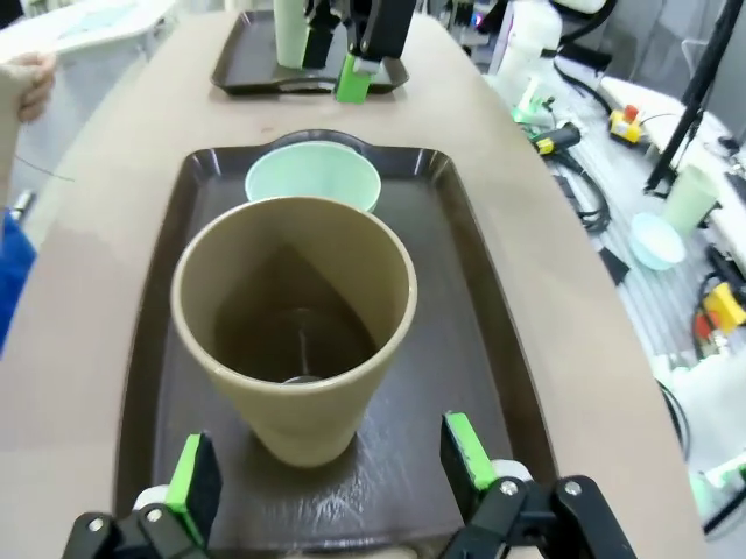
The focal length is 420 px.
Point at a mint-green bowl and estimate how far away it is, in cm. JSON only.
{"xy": [324, 169], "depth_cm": 38.6}
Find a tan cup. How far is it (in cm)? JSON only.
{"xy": [291, 288], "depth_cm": 23.4}
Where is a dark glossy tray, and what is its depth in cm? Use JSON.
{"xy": [385, 494], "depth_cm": 25.3}
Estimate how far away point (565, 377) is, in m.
0.32
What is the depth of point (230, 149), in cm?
41.7
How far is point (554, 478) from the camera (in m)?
0.24
